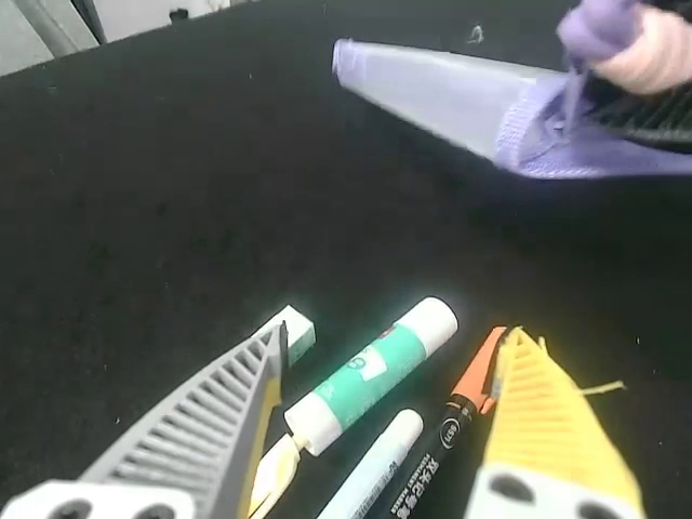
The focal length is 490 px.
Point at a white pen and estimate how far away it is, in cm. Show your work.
Location: (372, 475)
Opposite edges: (361, 461), (388, 481)
Apparent size = √((388 − 361)² + (481 − 461)²) = 34 px
Real size ≈ 1.2 cm
Depth = focal length × real size / apparent size = 490 × 1.2 / 34 = 17.3 cm
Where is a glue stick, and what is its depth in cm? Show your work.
Location: (372, 372)
Opposite edges: (294, 439), (450, 309)
Apparent size = √((450 − 294)² + (439 − 309)²) = 203 px
Real size ≈ 8.6 cm
Depth = focal length × real size / apparent size = 490 × 8.6 / 203 = 20.8 cm
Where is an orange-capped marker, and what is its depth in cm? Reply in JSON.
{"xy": [464, 395], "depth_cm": 19.7}
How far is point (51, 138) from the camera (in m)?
0.328
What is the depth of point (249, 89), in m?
0.360
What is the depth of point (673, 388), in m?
0.208
